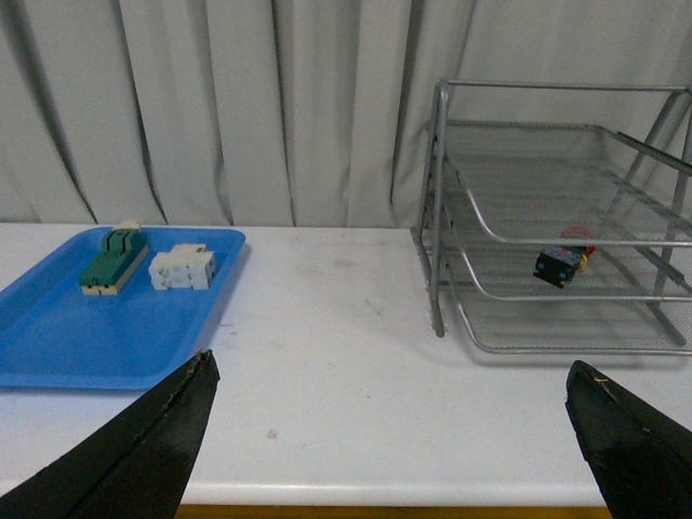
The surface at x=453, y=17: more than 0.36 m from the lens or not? yes
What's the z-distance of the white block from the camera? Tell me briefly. Close to 0.57 m.
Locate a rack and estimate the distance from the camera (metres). x=438, y=217, 0.51 m
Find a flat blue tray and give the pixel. x=65, y=335
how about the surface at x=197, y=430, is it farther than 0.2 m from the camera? no
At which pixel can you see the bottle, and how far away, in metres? I can't tell, because I don't see any bottle.
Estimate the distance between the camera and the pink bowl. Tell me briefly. The camera can't see the pink bowl from here.
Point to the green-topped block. x=112, y=263
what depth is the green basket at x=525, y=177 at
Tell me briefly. The camera can't see the green basket from here.
